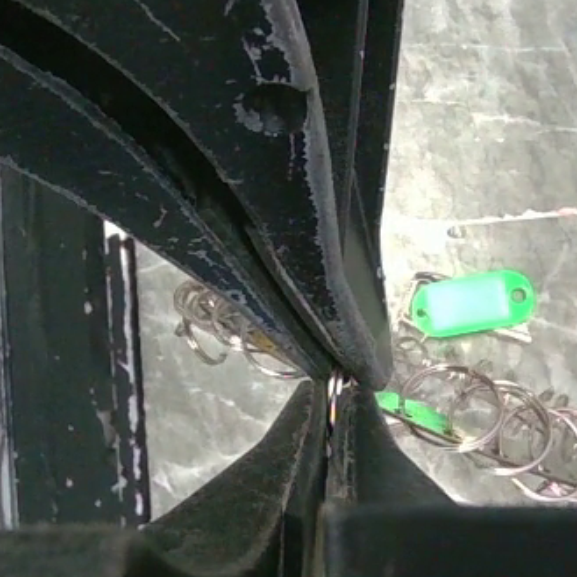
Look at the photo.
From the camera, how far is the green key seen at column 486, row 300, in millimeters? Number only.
304
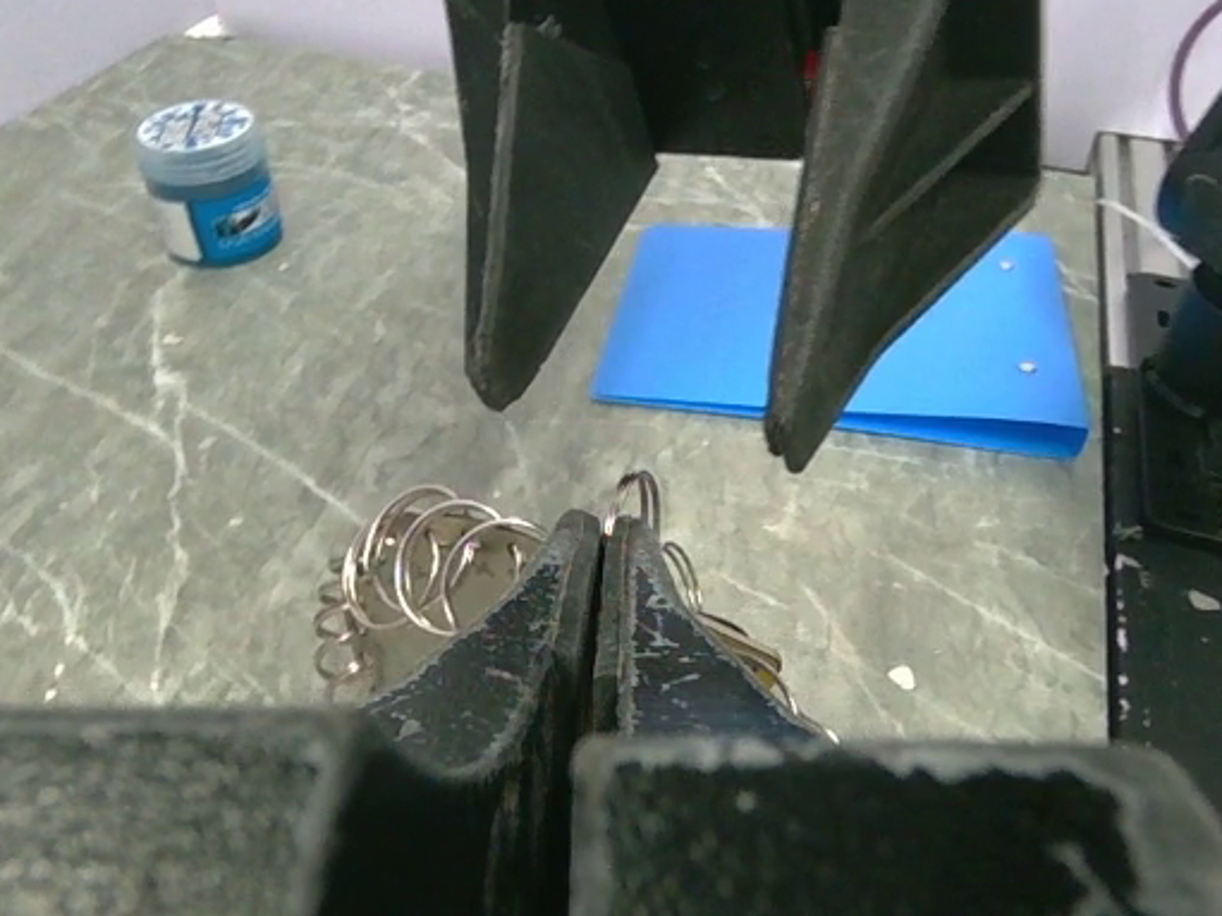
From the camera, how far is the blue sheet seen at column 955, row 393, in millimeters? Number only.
473
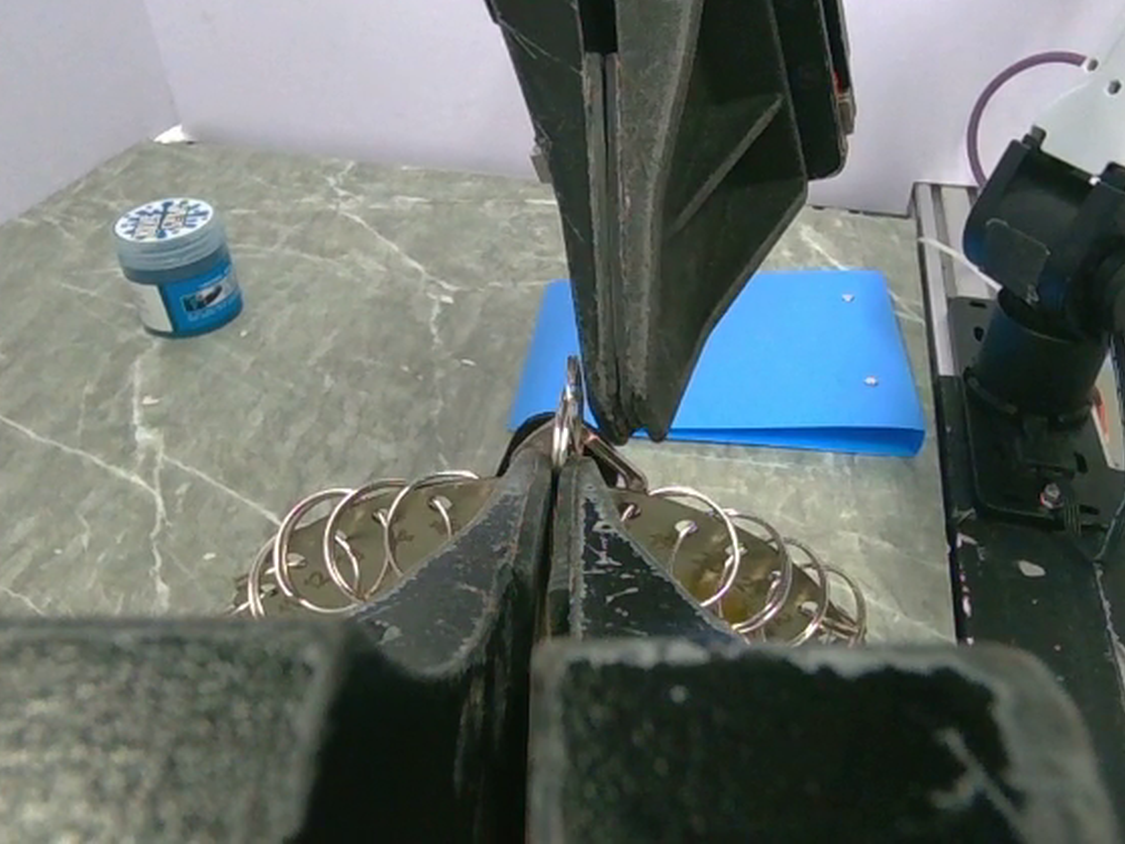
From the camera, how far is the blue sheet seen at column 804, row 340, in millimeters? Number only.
529
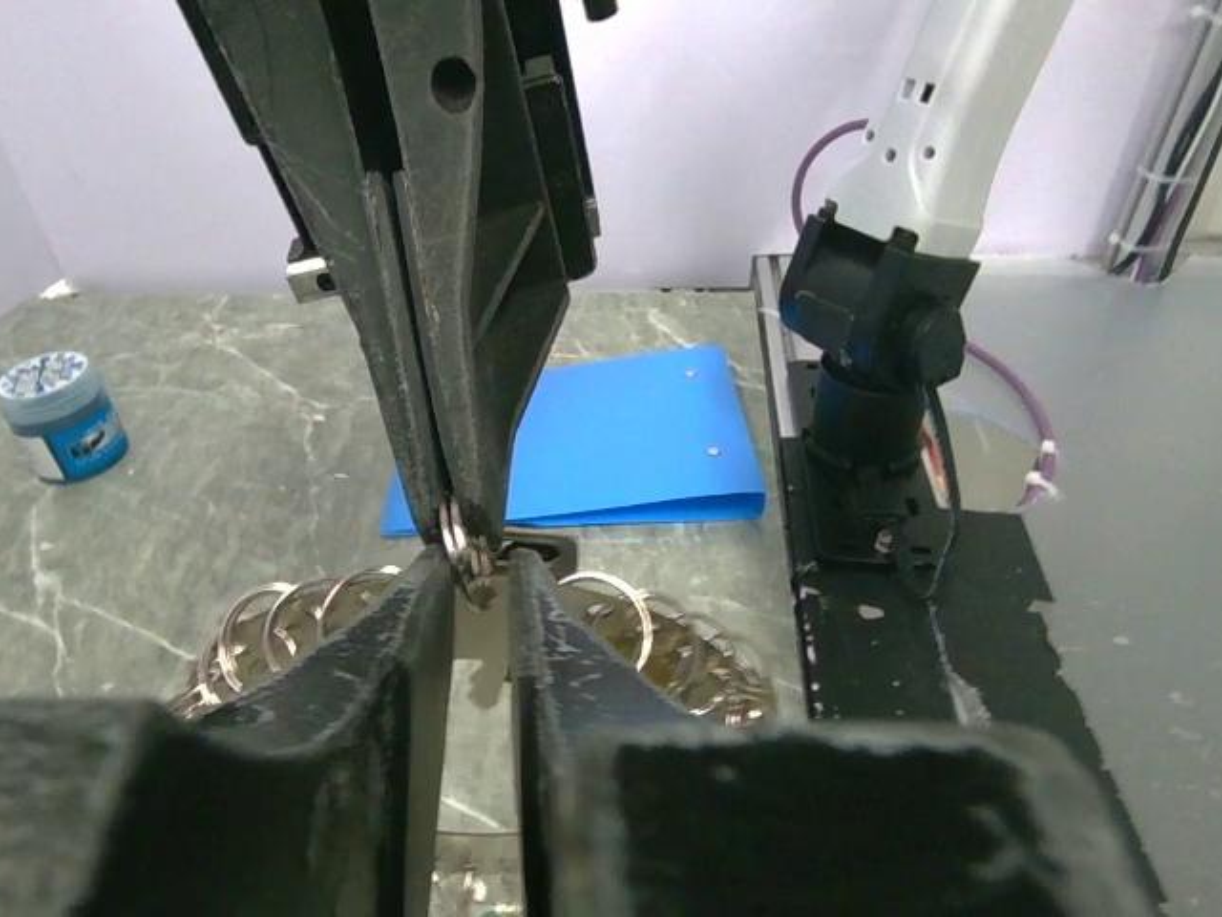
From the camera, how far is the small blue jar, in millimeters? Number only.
532
